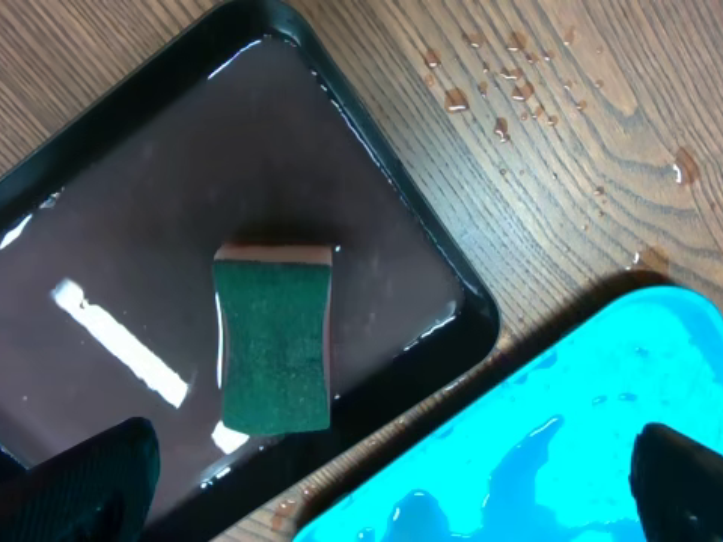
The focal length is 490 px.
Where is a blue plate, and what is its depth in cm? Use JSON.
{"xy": [515, 476], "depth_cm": 30.4}
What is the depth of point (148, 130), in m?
0.23
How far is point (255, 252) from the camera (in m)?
0.23
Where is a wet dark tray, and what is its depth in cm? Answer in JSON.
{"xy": [228, 149], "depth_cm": 23.3}
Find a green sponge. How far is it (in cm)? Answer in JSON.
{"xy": [270, 277], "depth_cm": 22.1}
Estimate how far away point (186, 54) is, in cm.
21.7
